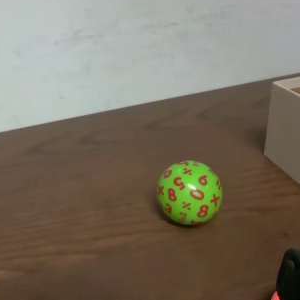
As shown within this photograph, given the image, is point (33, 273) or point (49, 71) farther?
point (49, 71)

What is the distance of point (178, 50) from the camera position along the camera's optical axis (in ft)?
1.980

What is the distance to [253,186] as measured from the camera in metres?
0.399

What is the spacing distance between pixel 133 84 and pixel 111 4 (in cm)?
14.5

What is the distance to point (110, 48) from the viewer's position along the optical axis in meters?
0.565

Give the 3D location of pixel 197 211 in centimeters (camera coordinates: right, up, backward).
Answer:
(4.5, -6.0, -32.0)

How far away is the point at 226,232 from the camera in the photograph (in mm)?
339

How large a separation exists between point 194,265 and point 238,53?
46.4 cm

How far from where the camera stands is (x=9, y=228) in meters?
0.360

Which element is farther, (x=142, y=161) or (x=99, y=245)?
(x=142, y=161)

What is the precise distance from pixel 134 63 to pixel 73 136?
17.4 cm

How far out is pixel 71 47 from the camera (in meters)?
0.545

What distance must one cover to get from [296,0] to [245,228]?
48.8cm

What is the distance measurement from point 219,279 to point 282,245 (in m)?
0.074

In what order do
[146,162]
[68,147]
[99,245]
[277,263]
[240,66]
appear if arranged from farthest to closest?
[240,66] > [68,147] > [146,162] > [99,245] > [277,263]

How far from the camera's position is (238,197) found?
0.384 m

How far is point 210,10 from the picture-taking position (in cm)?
58.6

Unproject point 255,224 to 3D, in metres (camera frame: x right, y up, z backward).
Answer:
(0.107, -0.077, -0.345)

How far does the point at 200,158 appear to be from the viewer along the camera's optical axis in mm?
461

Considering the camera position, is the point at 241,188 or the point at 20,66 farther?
the point at 20,66

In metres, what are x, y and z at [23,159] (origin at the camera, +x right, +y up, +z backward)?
(-0.198, -0.015, -0.491)

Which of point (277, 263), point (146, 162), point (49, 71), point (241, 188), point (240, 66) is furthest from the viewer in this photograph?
point (240, 66)

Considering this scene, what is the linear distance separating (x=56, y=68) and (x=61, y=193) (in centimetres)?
24.9
